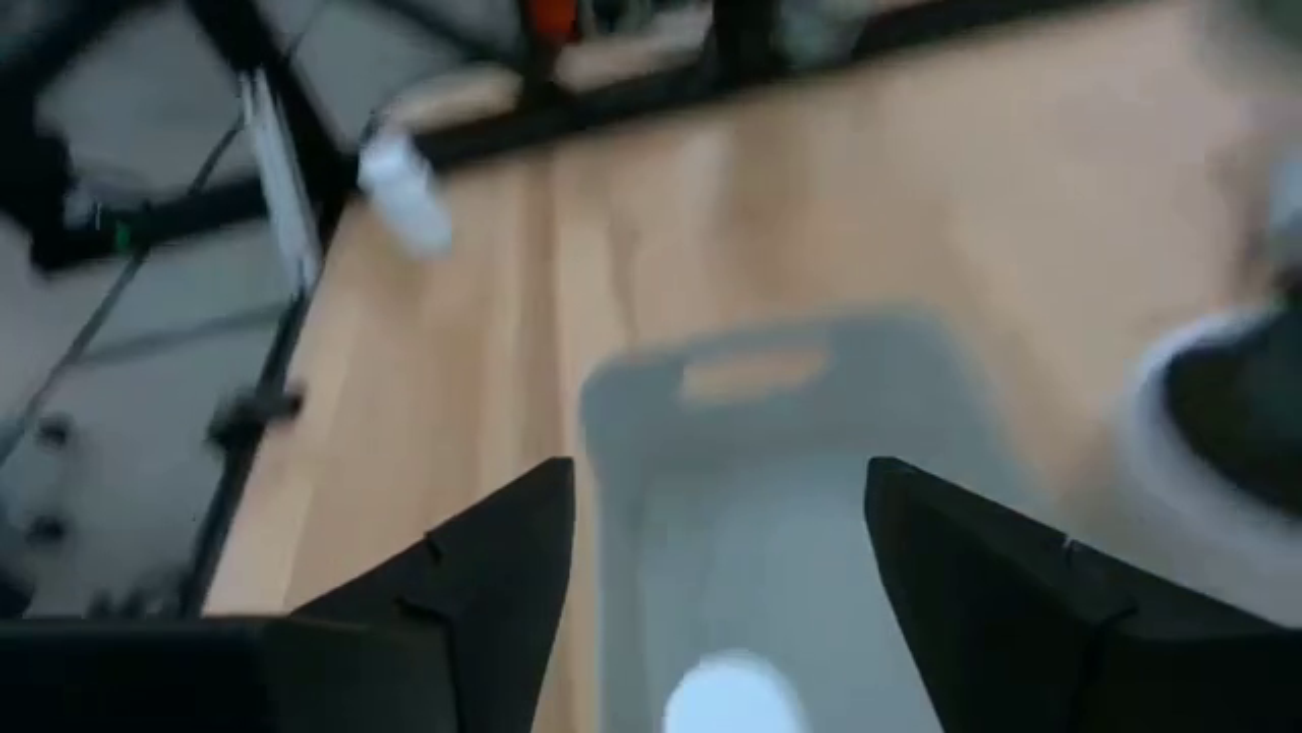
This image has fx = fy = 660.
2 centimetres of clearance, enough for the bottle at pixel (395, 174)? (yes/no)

no

